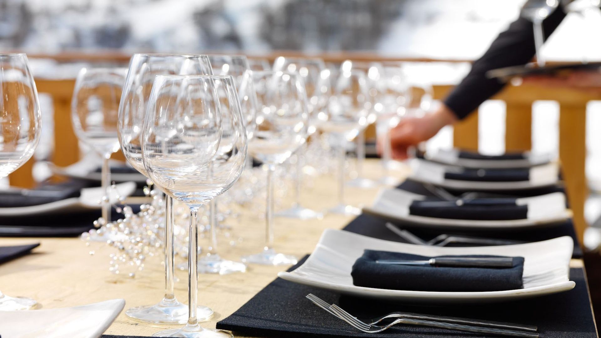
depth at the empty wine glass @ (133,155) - 0.92 metres
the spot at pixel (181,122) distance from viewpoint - 0.85 metres
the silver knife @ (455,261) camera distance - 1.01 metres
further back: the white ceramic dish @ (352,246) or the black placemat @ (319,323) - the white ceramic dish
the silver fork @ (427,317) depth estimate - 0.90 metres
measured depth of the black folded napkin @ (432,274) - 0.97 metres
